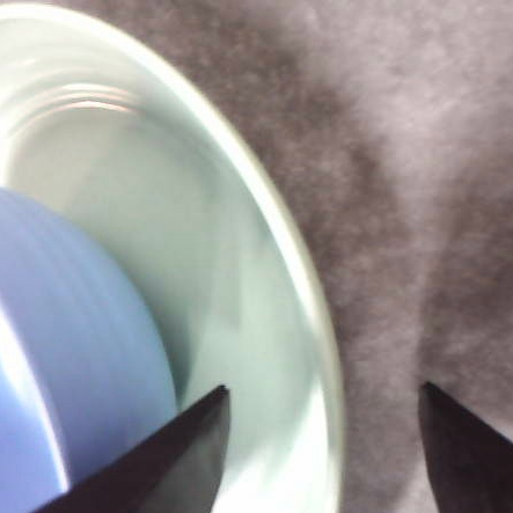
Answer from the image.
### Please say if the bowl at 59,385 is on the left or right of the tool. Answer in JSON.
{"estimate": "left"}

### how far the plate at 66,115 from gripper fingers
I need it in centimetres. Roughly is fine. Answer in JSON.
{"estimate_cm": 11}

